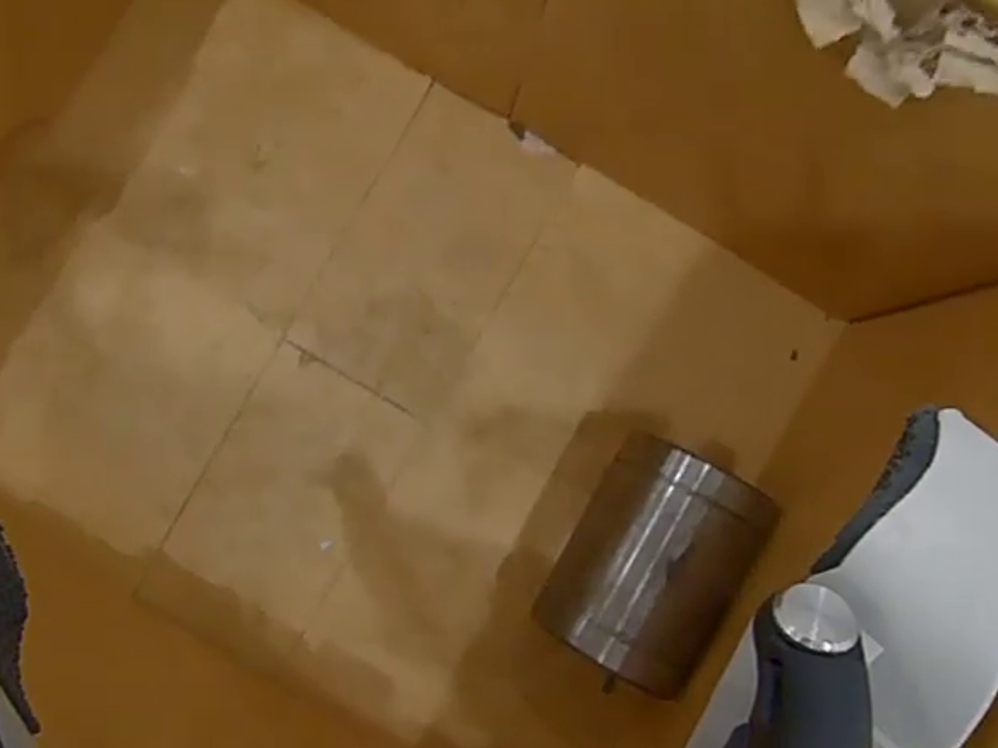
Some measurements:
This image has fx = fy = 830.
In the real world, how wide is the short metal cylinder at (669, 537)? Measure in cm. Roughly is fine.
5

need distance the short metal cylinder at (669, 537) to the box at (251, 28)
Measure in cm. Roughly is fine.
23

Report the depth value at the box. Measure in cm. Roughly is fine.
30

